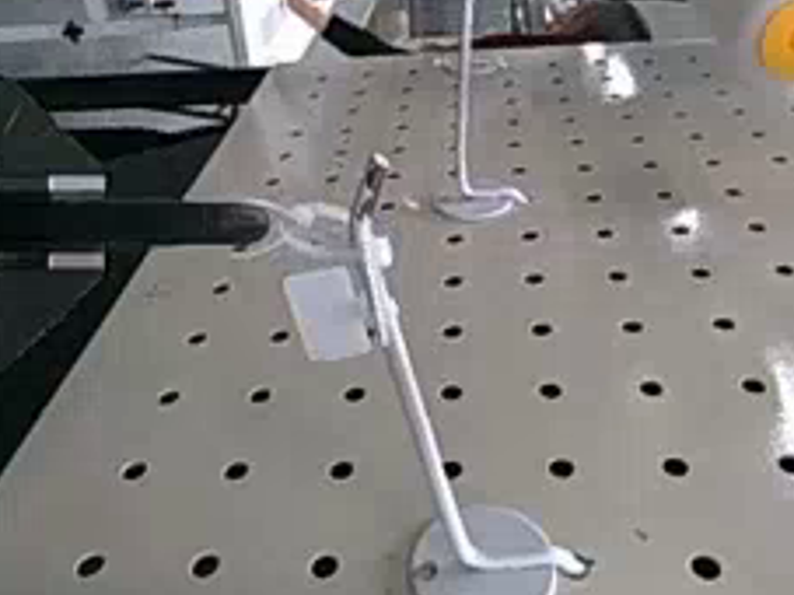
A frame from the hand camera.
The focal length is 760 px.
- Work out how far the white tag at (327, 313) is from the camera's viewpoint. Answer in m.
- Around 0.148m.
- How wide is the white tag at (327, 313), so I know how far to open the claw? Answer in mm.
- 14mm, roughly.
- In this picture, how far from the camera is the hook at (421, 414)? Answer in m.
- It's roughly 0.155m from the lens.
